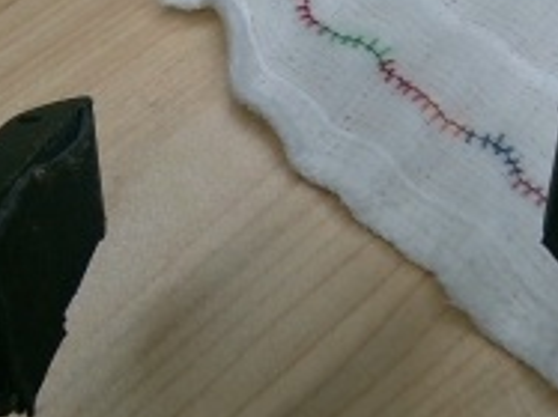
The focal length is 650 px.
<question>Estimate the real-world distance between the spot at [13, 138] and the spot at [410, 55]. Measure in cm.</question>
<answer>Roughly 9.2 centimeters in a straight line.</answer>
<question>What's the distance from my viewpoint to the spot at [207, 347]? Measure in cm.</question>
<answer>It's about 11.9 centimeters away.</answer>
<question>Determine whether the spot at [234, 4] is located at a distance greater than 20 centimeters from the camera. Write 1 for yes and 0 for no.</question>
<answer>0</answer>
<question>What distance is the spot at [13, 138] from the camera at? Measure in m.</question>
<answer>Close to 0.085 meters.</answer>
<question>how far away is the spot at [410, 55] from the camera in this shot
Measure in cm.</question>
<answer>The camera is 14.5 centimeters from the spot at [410, 55].</answer>
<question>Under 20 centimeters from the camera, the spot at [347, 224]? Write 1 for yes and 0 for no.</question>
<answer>1</answer>
